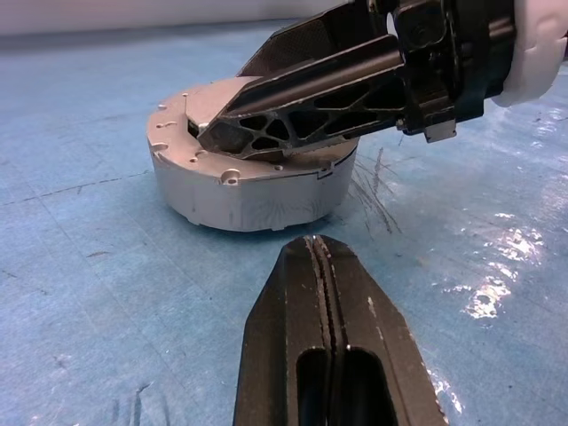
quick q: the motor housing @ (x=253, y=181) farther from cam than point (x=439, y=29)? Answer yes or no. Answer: Yes.
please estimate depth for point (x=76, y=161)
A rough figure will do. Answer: 20 cm.
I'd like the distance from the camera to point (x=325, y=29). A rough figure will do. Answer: 16 cm.
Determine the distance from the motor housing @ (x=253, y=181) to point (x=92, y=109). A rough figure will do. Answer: 21 cm.
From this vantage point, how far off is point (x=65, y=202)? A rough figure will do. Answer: 17 cm.
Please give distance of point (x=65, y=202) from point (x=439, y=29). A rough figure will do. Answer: 17 cm.
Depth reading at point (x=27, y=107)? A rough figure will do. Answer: 27 cm.
